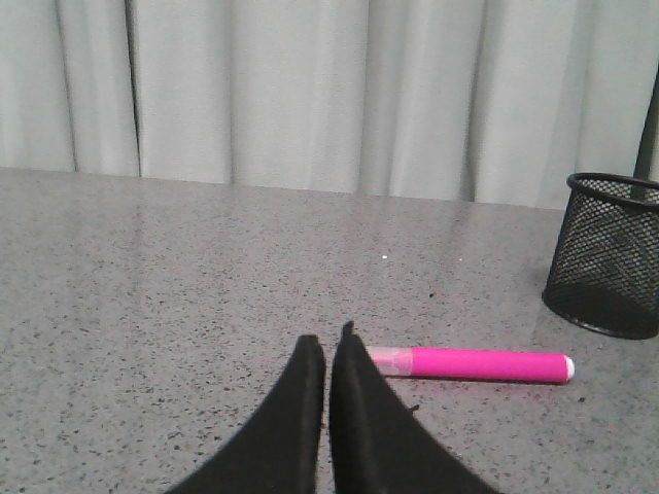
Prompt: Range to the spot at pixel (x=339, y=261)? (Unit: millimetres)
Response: 430

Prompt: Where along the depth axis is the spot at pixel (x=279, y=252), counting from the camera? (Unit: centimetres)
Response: 43.5

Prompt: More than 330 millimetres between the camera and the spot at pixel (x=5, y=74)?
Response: yes

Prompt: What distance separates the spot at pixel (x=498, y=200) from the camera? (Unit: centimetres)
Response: 66.4

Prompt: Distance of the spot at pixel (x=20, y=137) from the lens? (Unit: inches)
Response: 22.9

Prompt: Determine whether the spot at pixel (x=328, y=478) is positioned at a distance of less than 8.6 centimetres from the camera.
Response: no

